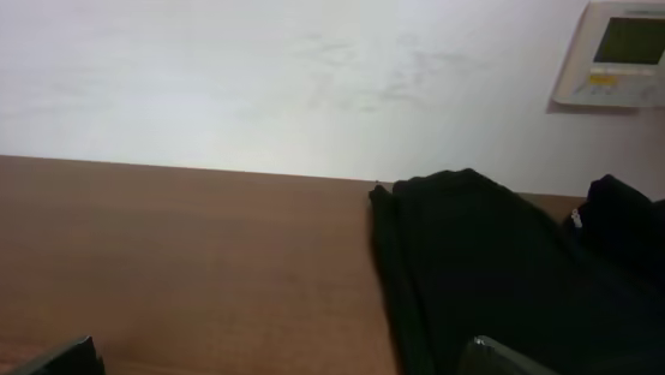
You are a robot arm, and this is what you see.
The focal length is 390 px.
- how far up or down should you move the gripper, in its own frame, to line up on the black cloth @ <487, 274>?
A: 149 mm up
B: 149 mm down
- B
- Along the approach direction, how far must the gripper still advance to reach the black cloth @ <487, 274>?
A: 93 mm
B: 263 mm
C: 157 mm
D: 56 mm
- B
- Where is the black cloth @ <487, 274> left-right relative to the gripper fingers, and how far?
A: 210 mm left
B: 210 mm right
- B
